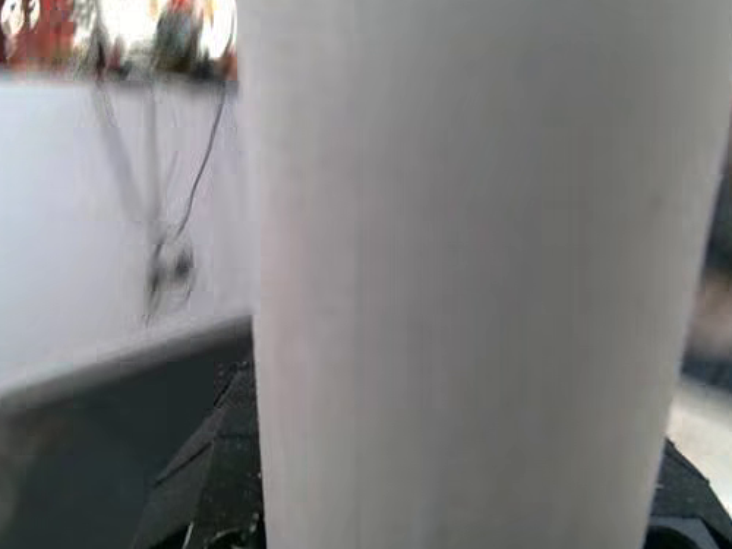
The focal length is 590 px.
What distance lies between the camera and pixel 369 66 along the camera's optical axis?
4.4 centimetres

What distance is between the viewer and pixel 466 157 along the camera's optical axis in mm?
45

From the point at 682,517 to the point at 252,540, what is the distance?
47 mm

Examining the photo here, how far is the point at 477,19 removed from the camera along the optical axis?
0.137 ft

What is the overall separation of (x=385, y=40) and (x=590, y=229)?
0.070ft

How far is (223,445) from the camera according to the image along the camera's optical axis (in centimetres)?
7.0

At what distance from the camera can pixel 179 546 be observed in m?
0.06

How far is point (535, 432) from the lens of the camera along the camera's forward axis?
52 millimetres

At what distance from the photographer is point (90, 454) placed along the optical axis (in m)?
0.39

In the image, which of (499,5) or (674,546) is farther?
(674,546)

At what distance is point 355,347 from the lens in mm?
52

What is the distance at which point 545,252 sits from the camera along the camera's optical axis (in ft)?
0.15

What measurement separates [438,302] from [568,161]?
0.048ft

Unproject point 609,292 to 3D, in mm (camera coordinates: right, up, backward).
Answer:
(20, -1, -49)

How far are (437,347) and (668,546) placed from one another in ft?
0.12

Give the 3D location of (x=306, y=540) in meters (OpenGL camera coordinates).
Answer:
(-0.006, -0.025, -0.055)

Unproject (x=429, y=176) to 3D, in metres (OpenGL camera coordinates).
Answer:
(0.005, 0.007, -0.045)

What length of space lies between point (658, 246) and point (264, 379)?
37 mm
